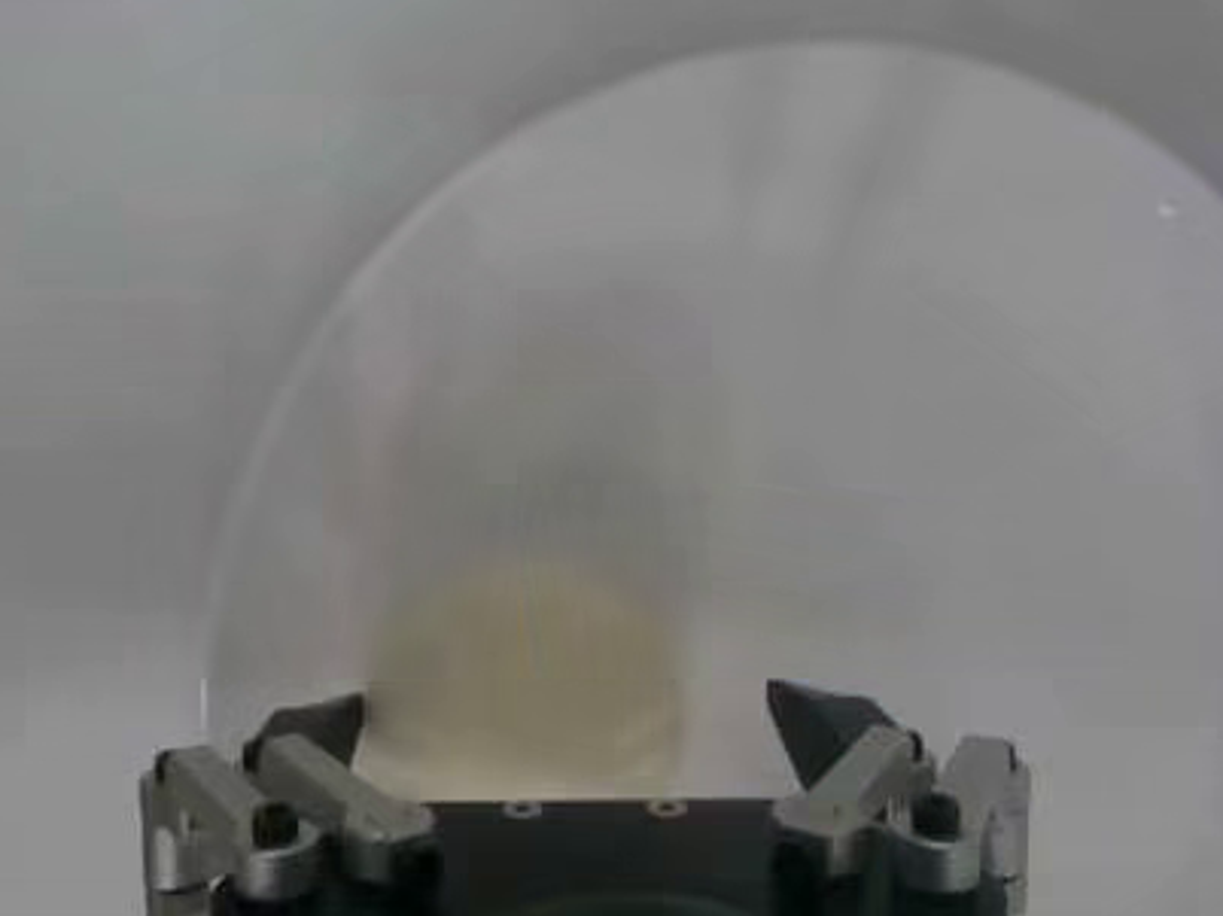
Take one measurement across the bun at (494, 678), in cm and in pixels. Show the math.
Actual size ≈ 7.9 cm
Edge pixels: (372, 678), (679, 678)
Size in the image = 679 − 372 = 307 px
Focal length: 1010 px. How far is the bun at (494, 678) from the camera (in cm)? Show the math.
Depth = focal length × actual size ÷ size in the image = 1010 × 7.9 ÷ 307 = 26.0 cm
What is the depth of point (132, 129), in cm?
23.8
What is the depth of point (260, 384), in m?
0.246
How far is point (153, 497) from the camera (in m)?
0.244
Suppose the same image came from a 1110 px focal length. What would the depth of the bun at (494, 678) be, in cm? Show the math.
Depth = focal length × actual size ÷ size in the image = 1110 × 7.9 ÷ 307 = 28.6 cm
